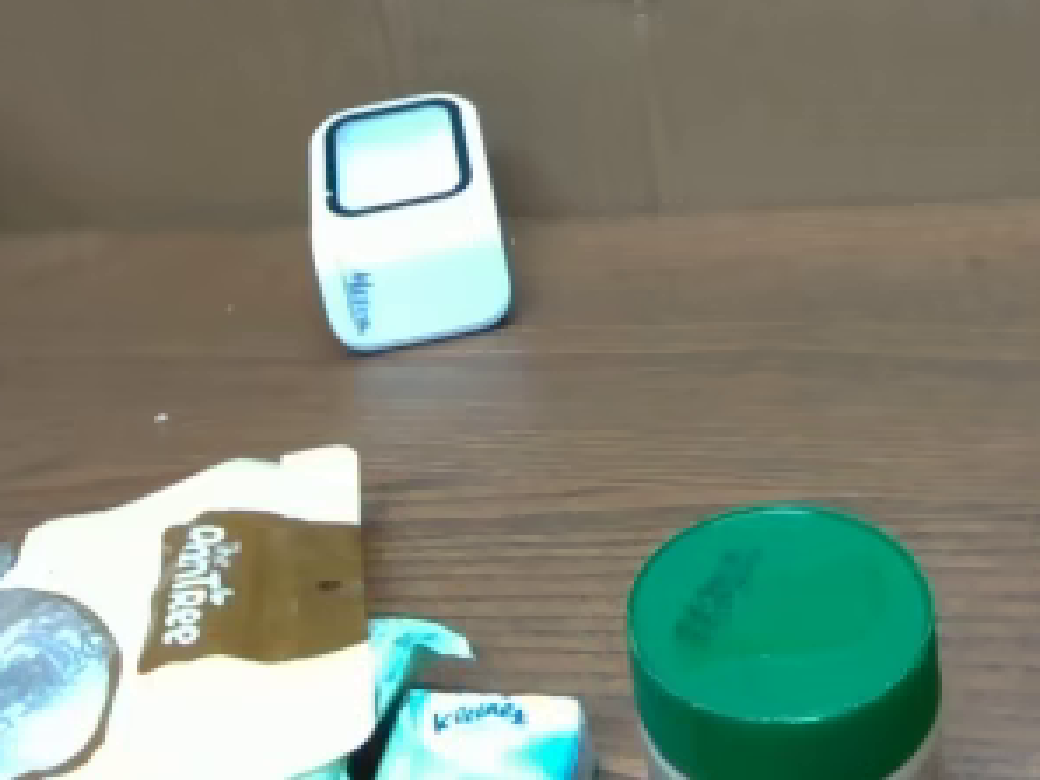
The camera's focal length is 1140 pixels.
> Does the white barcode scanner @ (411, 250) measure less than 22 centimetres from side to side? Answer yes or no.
yes
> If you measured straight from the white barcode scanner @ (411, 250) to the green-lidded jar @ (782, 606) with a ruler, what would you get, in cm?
Roughly 32.7 centimetres in a straight line.
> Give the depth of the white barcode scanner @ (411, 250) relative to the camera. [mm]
Looks like 536 millimetres.
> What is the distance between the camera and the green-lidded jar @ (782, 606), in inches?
The green-lidded jar @ (782, 606) sits about 9.5 inches away.
